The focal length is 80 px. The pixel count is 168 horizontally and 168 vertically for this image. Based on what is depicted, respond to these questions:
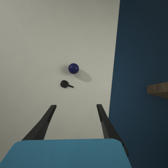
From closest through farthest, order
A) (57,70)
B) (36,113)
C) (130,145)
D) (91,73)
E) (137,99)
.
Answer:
1. (36,113)
2. (57,70)
3. (91,73)
4. (130,145)
5. (137,99)

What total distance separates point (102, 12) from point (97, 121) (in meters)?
0.521

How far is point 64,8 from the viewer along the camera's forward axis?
0.381 m

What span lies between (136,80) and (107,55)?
1.054 metres

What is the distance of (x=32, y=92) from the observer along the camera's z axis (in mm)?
283

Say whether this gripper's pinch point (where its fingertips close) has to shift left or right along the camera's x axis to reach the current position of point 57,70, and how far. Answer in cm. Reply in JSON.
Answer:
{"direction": "left", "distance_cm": 8.8}

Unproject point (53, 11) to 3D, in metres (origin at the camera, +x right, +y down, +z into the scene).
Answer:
(-0.129, -0.309, 0.363)

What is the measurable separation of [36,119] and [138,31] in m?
1.863

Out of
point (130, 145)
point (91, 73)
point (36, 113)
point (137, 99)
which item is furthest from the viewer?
point (137, 99)

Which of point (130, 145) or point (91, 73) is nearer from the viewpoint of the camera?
point (91, 73)

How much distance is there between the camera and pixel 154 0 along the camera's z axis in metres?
1.747

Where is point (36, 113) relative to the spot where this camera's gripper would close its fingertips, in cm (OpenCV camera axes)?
(-14.2, 6.1, 13.9)

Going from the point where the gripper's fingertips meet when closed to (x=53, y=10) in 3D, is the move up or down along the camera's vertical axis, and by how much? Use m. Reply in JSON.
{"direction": "up", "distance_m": 0.348}

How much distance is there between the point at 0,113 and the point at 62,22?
0.402 meters

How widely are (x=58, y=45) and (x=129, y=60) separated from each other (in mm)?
1216

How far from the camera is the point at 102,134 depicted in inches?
12.46

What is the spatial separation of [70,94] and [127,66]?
117.3 centimetres

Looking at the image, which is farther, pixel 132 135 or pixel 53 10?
pixel 132 135

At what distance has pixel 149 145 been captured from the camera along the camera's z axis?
1.071 m

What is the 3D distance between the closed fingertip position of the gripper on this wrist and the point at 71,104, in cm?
18.1

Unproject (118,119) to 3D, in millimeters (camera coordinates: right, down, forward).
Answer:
(425, 428, 1031)

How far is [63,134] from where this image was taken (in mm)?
284

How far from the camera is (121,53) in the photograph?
124.3 centimetres

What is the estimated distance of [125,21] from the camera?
55.05 inches

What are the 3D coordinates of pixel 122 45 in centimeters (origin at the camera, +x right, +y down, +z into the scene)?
(58.1, -58.1, 127.8)

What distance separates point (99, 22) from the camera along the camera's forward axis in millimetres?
418
